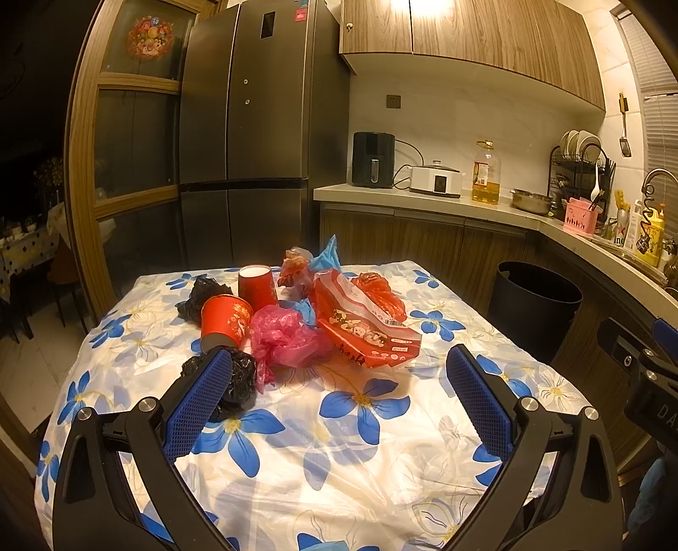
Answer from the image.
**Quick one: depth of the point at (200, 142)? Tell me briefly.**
Close to 99.2 cm.

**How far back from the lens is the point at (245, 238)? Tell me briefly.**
Somewhere near 110.8 cm.

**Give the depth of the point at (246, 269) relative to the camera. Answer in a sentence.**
I'd estimate 39.5 cm.

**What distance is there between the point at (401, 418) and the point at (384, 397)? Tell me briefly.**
Straight line: 3.5 cm.

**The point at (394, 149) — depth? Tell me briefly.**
Roughly 140.5 cm.

